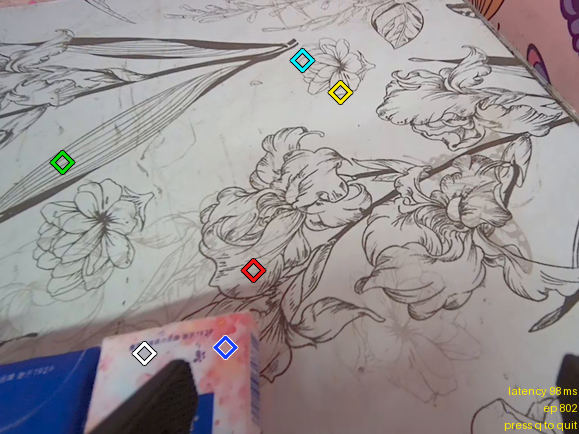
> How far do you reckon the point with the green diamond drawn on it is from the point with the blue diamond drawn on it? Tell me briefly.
Straight line: 0.169 m.
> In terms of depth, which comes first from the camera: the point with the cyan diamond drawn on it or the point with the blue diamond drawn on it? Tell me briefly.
The point with the blue diamond drawn on it, it seems.
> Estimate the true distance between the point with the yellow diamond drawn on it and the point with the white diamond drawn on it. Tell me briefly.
~0.184 m
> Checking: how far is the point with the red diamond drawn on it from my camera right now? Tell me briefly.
Roughly 0.203 m.
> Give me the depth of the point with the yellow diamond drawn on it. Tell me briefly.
It's about 0.264 m away.
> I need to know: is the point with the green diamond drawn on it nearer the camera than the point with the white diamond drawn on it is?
no
